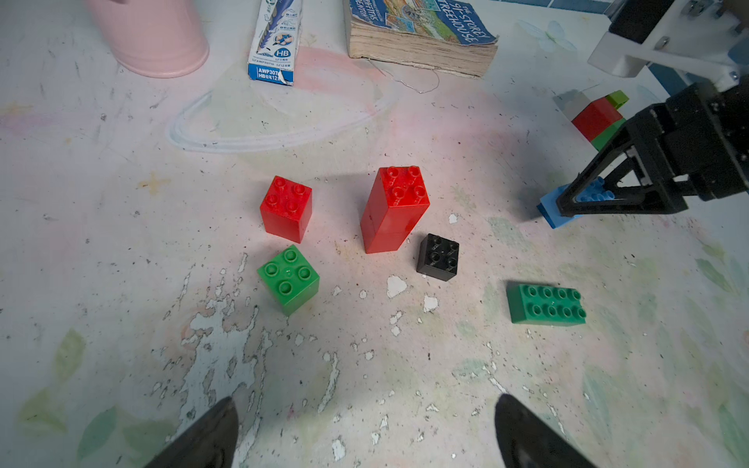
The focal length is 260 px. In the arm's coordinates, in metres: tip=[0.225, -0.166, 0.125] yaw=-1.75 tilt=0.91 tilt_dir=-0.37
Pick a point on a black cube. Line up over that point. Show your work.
Black cube: at (438, 252)
Going straight down, the gripper lands at: (330, 386)
Gap right in the image ~ 0.088 m
Gap up in the image ~ 0.100 m
Image right, in the arm's axes = (cos(yaw), sin(yaw)) = (cos(-1.75), sin(-1.75)) = (-0.178, -0.984)
Image up, in the arm's axes = (-sin(yaw), cos(yaw)) = (0.984, -0.178)
Move = gap right * image right + gap up * image up = 0.088 * (-0.178, -0.984) + 0.100 * (0.984, -0.178) = (0.083, -0.104) m
Target = tip + move = (0.225, -0.166) + (0.083, -0.104) = (0.308, -0.270) m
Length of the move = sqrt(0.083**2 + (-0.104)**2) = 0.133 m
Lined up before the move (within 0.02 m)? 0.133 >= 0.02, so no
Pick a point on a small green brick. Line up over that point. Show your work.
Small green brick: at (290, 277)
Going straight down, the gripper lands at: (330, 386)
Gap right in the image ~ -0.036 m
Gap up in the image ~ 0.067 m
Image right, in the arm's axes = (cos(yaw), sin(yaw)) = (cos(-1.75), sin(-1.75)) = (-0.178, -0.984)
Image up, in the arm's axes = (-sin(yaw), cos(yaw)) = (0.984, -0.178)
Move = gap right * image right + gap up * image up = -0.036 * (-0.178, -0.984) + 0.067 * (0.984, -0.178) = (0.072, 0.023) m
Target = tip + move = (0.225, -0.166) + (0.072, 0.023) = (0.297, -0.143) m
Length of the move = sqrt(0.072**2 + 0.023**2) = 0.076 m
Lined up before the move (within 0.02 m)? 0.076 >= 0.02, so no
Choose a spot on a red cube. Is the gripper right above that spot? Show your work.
Red cube: at (287, 203)
Going straight down, the gripper lands at: (330, 386)
Gap right in the image ~ -0.044 m
Gap up in the image ~ 0.120 m
Image right, in the arm's axes = (cos(yaw), sin(yaw)) = (cos(-1.75), sin(-1.75)) = (-0.178, -0.984)
Image up, in the arm's axes = (-sin(yaw), cos(yaw)) = (0.984, -0.178)
Move = gap right * image right + gap up * image up = -0.044 * (-0.178, -0.984) + 0.120 * (0.984, -0.178) = (0.126, 0.022) m
Target = tip + move = (0.225, -0.166) + (0.126, 0.022) = (0.351, -0.144) m
Length of the move = sqrt(0.126**2 + 0.022**2) = 0.128 m
Lined up (within 0.02 m)? 0.128 >= 0.02, so no
